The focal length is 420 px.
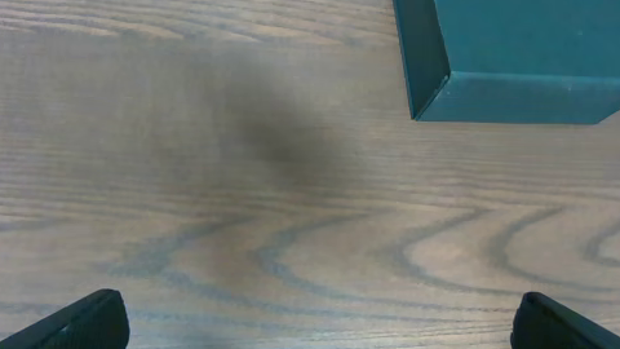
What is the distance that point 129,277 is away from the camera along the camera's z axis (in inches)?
12.90

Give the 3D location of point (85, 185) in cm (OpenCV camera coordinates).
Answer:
(-18.4, 0.9, 34.7)

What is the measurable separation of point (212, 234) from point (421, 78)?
0.773ft

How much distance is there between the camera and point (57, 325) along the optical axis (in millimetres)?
75

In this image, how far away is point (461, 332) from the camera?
0.35m

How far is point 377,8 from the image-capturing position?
0.46 m

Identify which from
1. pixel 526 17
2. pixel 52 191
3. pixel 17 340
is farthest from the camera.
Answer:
pixel 526 17

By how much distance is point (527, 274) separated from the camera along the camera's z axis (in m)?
0.37

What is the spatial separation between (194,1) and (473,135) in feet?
1.03

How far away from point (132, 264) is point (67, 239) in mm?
54

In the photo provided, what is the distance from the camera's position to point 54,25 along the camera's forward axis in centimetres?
39.3

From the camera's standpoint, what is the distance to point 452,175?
398 mm

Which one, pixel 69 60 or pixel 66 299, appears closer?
pixel 66 299

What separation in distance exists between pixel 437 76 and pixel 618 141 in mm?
242

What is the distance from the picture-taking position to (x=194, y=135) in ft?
1.23

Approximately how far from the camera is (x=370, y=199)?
1.238 ft

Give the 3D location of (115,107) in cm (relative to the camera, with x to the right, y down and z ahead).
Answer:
(-17.3, -5.9, 37.4)

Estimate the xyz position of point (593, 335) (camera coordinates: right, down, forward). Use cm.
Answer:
(4.8, 2.7, 7.1)

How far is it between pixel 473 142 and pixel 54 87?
0.39 m

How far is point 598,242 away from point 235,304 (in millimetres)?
342

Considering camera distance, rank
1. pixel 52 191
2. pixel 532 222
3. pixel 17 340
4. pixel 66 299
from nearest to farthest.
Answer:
pixel 17 340 < pixel 66 299 < pixel 52 191 < pixel 532 222

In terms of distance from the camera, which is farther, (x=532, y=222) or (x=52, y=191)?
(x=532, y=222)

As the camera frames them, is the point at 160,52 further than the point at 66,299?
Yes
